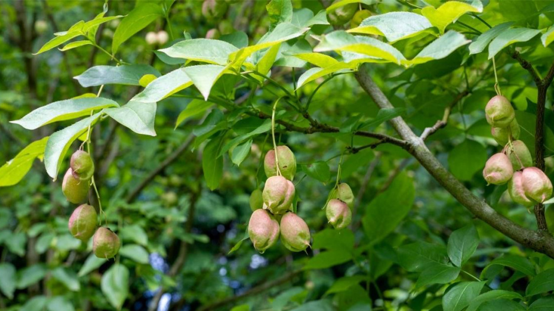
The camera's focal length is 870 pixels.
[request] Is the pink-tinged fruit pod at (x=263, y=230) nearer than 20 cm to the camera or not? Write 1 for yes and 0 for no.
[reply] 0
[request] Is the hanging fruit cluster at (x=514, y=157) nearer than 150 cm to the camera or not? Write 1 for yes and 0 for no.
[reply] 1
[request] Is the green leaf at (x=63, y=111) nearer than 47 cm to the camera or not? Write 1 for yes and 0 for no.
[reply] 0
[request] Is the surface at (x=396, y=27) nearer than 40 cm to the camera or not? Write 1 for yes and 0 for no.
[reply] 0
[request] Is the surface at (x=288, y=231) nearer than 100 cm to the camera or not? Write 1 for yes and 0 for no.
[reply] 1
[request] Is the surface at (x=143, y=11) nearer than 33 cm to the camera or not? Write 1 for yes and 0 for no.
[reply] 0
